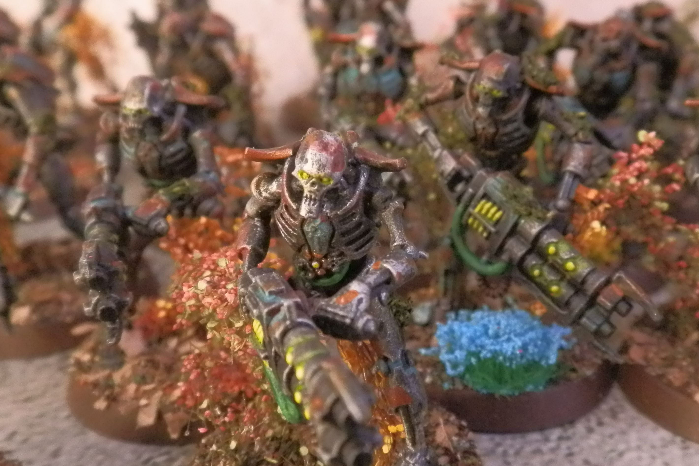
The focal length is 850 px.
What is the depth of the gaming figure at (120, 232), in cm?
9.6
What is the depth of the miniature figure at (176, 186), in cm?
9.6
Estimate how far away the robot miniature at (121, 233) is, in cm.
9.6
